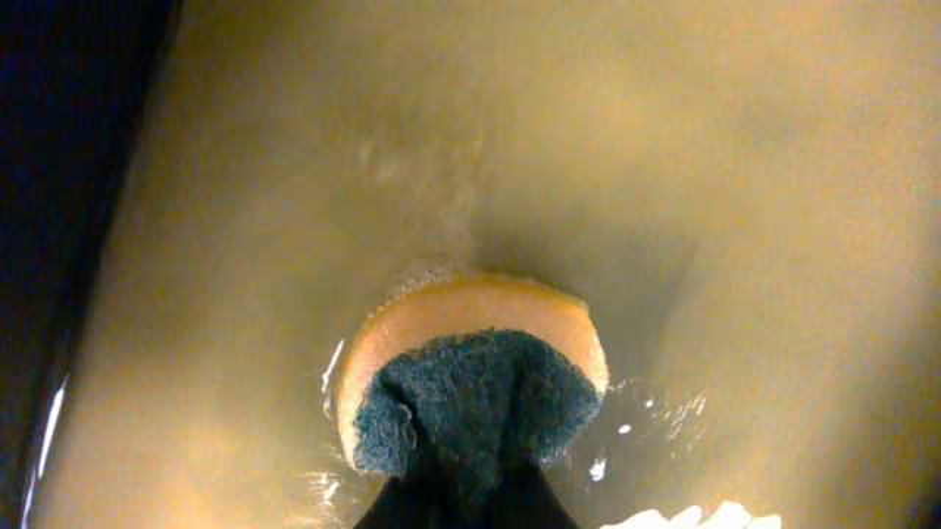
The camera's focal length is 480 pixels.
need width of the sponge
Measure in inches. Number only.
1.7
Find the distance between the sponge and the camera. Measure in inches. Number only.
3.1
